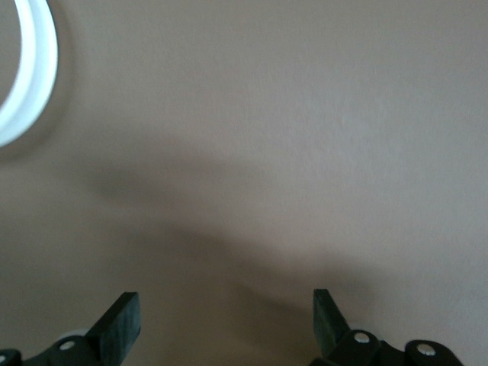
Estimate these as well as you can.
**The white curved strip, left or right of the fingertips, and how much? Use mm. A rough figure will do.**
left 135 mm

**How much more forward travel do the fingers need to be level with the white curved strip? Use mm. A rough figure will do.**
42 mm

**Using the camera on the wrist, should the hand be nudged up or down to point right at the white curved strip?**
up

